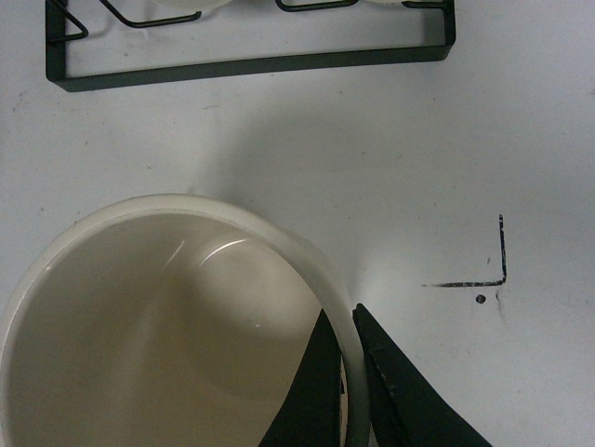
The front-to-back separation from point x=220, y=209 back to point x=405, y=281 is 4.3 inches.
Point x=282, y=174 sits 8.0 inches from the camera.
Seen from the camera, point x=160, y=355 lies at a depth of 5.8 inches.
From the lens, point x=229, y=140 is about 8.2 inches away.
Of the pair point x=208, y=32 and point x=209, y=250, the one farther out is point x=208, y=32.
From point x=160, y=355 to point x=220, y=209 it is 3.7 inches.
distance from point x=208, y=32 to point x=229, y=140 is roughly 2.5 inches
